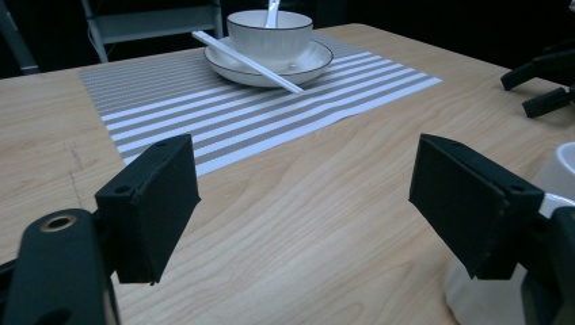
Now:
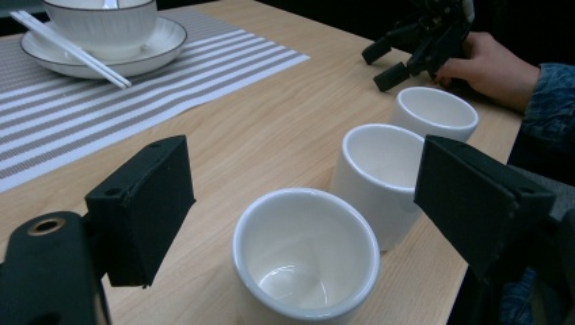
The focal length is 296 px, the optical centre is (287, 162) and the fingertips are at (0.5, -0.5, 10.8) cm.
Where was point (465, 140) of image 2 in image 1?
out of view
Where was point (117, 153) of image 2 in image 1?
[290, 150]
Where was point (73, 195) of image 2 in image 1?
[266, 180]
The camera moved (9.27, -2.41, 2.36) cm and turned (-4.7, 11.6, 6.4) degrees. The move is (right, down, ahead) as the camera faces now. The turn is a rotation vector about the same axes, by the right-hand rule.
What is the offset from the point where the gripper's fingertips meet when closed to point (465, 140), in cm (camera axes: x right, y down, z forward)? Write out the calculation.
In image 1: out of view, so can't triangulate
Depth ≈ 22.2 cm
Right of the camera ≈ 13.5 cm
Down from the camera ≈ -1.7 cm
Offset = (right, down, depth) − fingertips = (13.5, -1.7, 22.2) − (0.5, -0.5, 10.8) = (13.0, -1.2, 11.4) cm
Between the fingers? no
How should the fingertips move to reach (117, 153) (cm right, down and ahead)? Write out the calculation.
In image 1: (290, 150)
Lens distortion: small
Corrected for the turn = (290, 150) rotated by (4.7, -11.6, -6.4) degrees = (226, 128)
Parallax in x = 226 − 117 = 109 px
Pixels from centre = 226 − 287 = -61 px
Depth = (focal length × move right − pixels from centre × move ahead) ÷ parallax = (296 × 9.27 − (-61) × 2.36) ÷ 109 = (2743.92 − (-143.96)) ÷ 109 = 2887.88 ÷ 109 = 26.5 cm
Right of the camera ≈ -15.5 cm
Down from the camera ≈ -0.8 cm
Offset = (right, down, depth) − fingertips = (-15.5, -0.8, 26.5) − (0.5, -0.5, 10.8) = (-16.0, -0.3, 15.7) cm
Between the fingers? no
